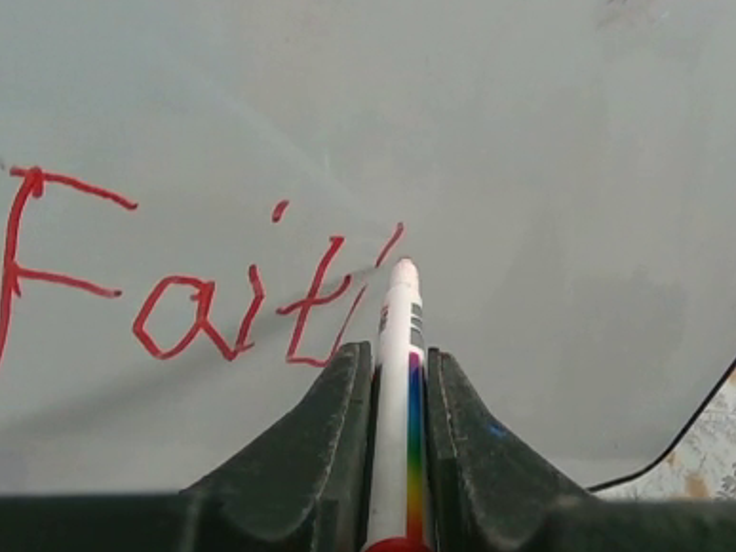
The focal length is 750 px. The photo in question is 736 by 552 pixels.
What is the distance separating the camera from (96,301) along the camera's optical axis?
18.0cm

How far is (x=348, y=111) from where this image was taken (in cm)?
18.2

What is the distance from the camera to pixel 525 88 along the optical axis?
0.204m

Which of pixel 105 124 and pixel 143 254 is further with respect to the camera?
pixel 143 254

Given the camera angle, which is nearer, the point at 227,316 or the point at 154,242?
the point at 154,242

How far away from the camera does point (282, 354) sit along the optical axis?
22.4 centimetres

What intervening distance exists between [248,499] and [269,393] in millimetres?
157

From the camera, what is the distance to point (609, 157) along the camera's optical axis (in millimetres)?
240

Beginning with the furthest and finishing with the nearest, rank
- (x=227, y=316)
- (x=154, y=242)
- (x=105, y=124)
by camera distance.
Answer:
(x=227, y=316), (x=154, y=242), (x=105, y=124)

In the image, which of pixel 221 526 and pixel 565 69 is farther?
pixel 565 69

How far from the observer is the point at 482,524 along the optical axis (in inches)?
2.50

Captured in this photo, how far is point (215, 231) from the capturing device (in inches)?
7.28

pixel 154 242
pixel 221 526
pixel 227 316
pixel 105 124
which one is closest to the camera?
pixel 221 526

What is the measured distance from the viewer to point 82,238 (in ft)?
0.553

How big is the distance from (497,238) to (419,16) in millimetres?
86

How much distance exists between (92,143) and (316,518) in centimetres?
11.4

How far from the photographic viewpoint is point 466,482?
81mm

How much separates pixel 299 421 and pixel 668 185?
20.9cm

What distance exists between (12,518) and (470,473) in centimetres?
5.8

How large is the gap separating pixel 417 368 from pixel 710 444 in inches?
21.69

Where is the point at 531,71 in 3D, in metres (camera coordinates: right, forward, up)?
(0.045, 0.202, 0.056)

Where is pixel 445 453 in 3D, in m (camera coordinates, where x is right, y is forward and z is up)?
(0.010, 0.091, -0.022)

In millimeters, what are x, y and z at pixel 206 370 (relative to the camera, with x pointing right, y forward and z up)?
(-45, 211, -26)
